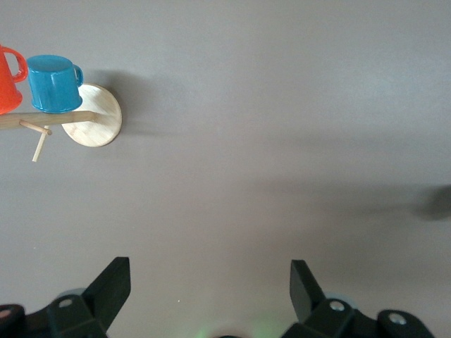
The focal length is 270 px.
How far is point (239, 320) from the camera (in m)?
0.68
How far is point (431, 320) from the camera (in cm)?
65.9
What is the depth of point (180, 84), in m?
0.56
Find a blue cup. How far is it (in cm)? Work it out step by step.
Pixel: (55, 79)
Edges: (54, 55), (54, 113)
Size in pixels = 113 - 55 = 58 px
Actual size: about 9.0 cm
Distance = focal length * actual size / size in pixels = 270 * 9.0 / 58 = 41.9 cm
